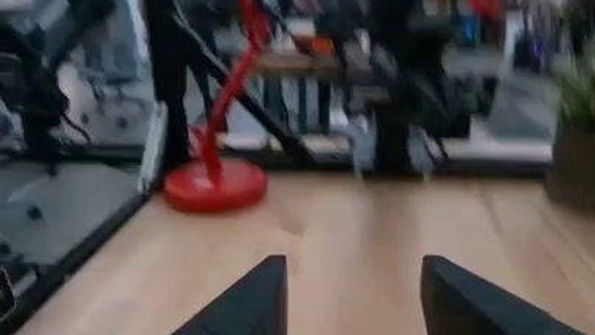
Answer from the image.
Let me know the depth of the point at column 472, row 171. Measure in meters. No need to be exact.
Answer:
Approx. 0.76 meters.
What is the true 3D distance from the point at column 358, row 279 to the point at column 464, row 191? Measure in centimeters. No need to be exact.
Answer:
Approx. 30 centimeters.
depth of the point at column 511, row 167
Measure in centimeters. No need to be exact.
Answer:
Approx. 75 centimeters.
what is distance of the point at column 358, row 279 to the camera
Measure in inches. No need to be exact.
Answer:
Approx. 19 inches.
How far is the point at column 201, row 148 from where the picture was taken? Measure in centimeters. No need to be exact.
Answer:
Approx. 70 centimeters.
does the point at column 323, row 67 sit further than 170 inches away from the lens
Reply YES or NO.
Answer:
NO.
